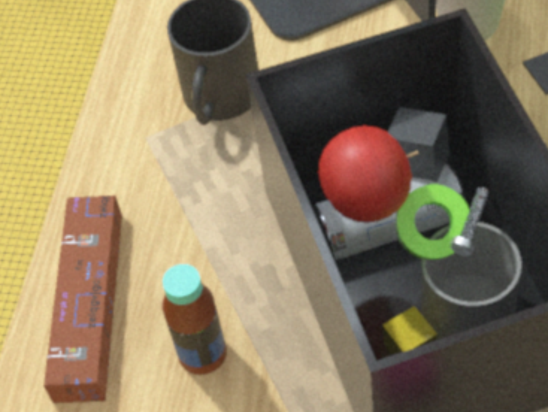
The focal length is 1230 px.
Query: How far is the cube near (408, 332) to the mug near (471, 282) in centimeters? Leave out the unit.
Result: 9.1
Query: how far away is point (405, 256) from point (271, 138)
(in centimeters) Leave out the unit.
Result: 19.4
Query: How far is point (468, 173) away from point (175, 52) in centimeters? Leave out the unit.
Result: 30.1
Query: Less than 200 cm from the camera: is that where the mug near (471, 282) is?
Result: yes
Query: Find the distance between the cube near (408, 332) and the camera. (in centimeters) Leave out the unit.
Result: 103.3
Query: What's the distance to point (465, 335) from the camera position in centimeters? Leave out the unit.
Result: 87.6
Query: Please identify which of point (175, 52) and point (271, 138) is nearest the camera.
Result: point (271, 138)
